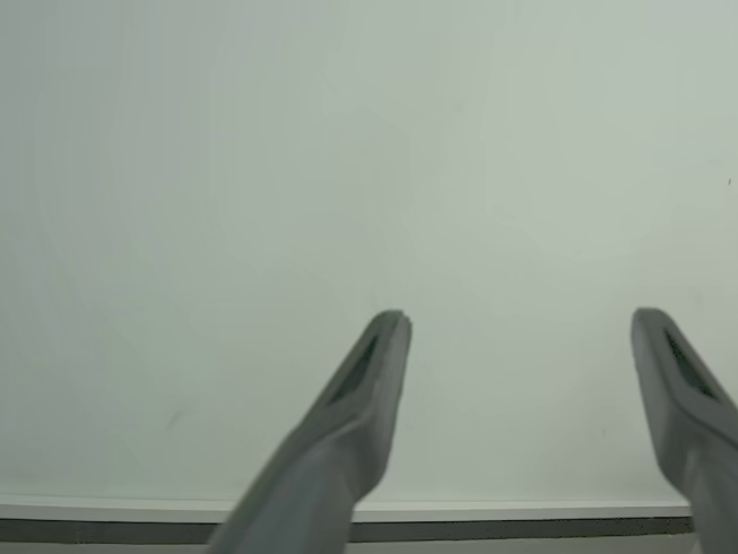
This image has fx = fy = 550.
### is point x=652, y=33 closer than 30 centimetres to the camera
Nope.

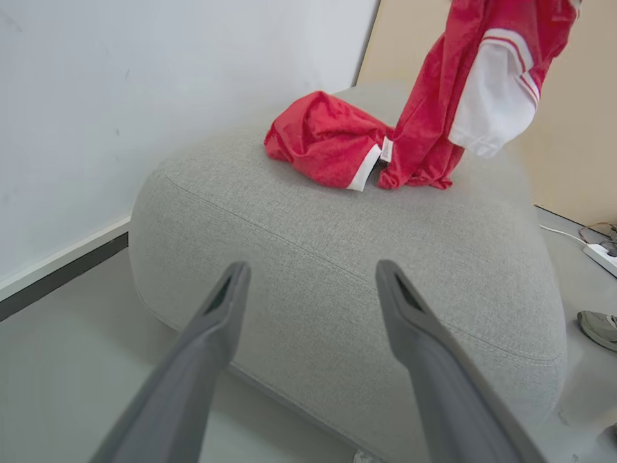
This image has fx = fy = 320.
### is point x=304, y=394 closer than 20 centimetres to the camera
Nope.

